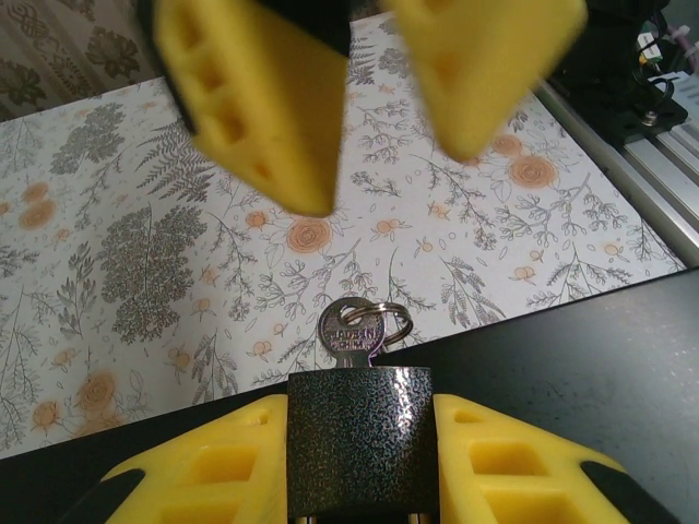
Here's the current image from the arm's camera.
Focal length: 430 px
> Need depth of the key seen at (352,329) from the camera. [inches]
Somewhere near 4.0 inches.
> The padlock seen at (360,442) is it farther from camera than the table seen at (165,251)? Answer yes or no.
No
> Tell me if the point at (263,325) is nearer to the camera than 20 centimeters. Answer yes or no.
No
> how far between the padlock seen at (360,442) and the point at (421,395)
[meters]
approx 0.016 meters
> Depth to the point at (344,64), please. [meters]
Maybe 0.132 meters.
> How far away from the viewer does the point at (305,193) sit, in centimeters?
Roughly 10.3 centimeters from the viewpoint.
